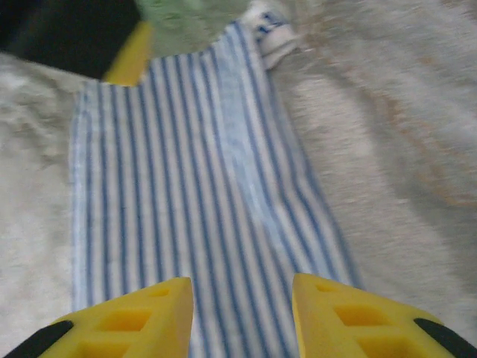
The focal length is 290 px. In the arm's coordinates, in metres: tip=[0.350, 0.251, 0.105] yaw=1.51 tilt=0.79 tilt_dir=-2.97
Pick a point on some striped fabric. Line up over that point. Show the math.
Striped fabric: at (196, 186)
Going straight down, the gripper lands at: (276, 283)
Offset right in the picture ≈ -0.052 m
Offset up in the picture ≈ 0.065 m
Picture right, in the arm's axes = (cos(yaw), sin(yaw)) = (cos(1.51), sin(1.51)) = (0.061, 0.998)
Picture up, in the arm's axes = (-sin(yaw), cos(yaw)) = (-0.998, 0.061)
Move = offset right × picture right + offset up × picture up = -0.052 × (0.061, 0.998) + 0.065 × (-0.998, 0.061) = (-0.068, -0.048) m
Target = tip + move = (0.350, 0.251) + (-0.068, -0.048) = (0.282, 0.203) m
Length of the move = √((-0.068)² + (-0.048)²) = 0.083 m
Lined up before the move (within 0.02 m)? 0.083 ≥ 0.02, so no
